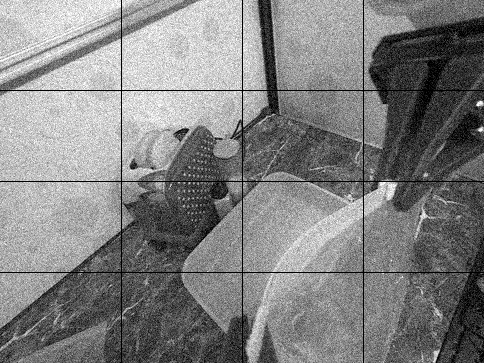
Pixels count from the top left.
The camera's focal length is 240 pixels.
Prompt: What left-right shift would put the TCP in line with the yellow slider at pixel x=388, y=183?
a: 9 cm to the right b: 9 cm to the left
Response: a

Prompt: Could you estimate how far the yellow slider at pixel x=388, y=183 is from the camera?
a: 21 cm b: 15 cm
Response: b

